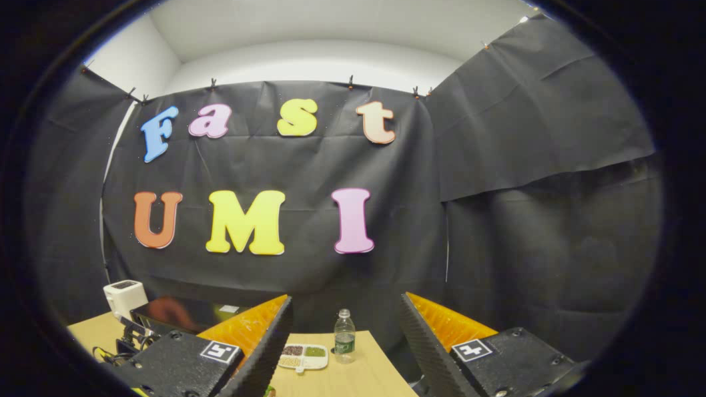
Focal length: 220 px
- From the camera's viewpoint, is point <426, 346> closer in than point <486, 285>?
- yes
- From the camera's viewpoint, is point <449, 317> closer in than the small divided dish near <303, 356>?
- yes
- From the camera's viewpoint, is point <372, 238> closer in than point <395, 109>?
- yes
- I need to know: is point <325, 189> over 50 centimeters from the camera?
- yes
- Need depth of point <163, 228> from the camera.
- The distance between the camera and point <163, 228> comes out to 67.1 centimeters.
